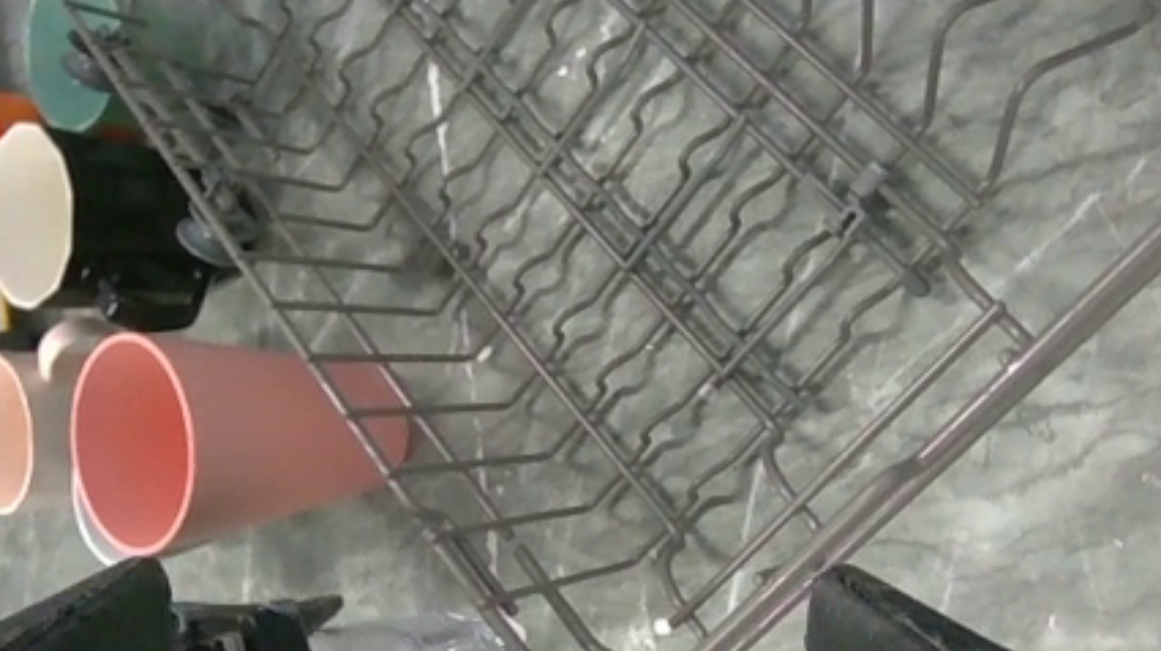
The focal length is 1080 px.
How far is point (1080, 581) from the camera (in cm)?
33.0
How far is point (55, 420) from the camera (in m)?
0.563
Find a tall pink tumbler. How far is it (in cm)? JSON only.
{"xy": [203, 442], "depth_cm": 39.9}
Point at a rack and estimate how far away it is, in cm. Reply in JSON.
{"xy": [639, 110], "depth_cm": 41.1}
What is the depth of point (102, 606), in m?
0.122
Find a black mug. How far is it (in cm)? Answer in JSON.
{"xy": [83, 211], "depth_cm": 47.2}
